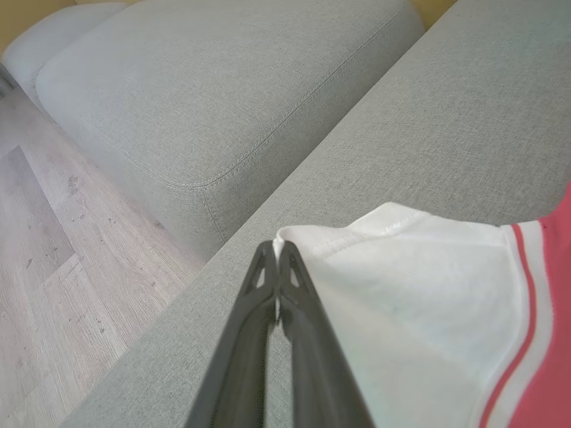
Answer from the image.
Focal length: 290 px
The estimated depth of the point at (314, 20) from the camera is 48 cm.
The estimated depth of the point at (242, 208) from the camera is 37 cm.
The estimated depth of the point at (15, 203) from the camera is 116 cm.
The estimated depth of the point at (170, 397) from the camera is 18 cm.
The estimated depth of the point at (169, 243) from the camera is 77 cm.
